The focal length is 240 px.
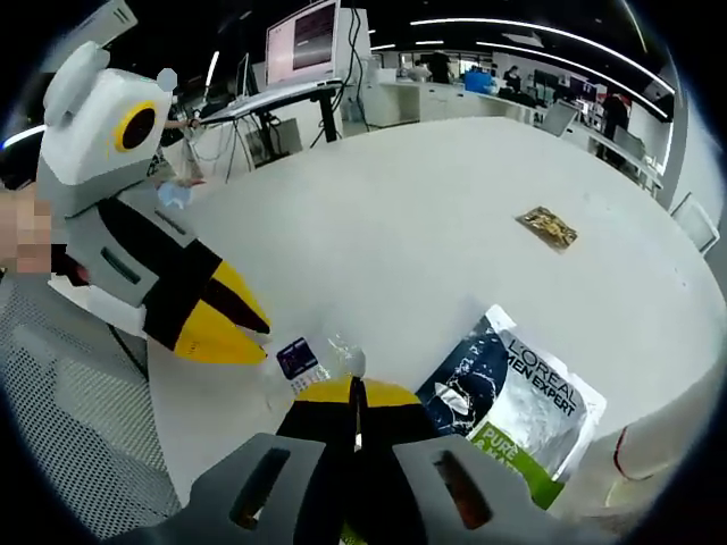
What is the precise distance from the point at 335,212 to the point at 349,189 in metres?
0.06

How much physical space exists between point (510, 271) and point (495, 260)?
0.054 feet

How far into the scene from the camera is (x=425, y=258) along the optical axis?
0.611 feet

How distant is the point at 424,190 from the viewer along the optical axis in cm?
26.3

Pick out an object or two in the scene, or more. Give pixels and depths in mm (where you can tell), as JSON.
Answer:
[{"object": "mesh chair seat", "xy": [68, 420]}, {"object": "white table", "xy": [432, 216], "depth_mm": 224}, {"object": "small brown packet", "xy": [545, 227], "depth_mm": 198}, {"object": "blue label", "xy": [300, 359], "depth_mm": 137}, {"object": "white tube", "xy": [665, 454]}]

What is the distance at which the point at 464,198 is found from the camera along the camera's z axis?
245mm

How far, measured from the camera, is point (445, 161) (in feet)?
1.06

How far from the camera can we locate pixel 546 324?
13.0 centimetres

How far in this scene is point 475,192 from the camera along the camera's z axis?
0.26 metres

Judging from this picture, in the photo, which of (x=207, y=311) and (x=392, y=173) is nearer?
(x=207, y=311)

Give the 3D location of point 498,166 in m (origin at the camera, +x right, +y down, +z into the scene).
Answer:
(0.222, -0.172, 0.313)

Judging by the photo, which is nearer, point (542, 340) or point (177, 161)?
point (542, 340)

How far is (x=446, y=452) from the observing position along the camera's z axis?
1.97 inches

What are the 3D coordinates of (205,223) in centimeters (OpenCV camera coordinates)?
(-21.1, -6.9, 27.5)

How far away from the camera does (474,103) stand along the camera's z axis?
1723 mm

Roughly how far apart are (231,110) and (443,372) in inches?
20.13

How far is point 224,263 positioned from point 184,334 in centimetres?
5.6

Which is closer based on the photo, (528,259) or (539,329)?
(539,329)
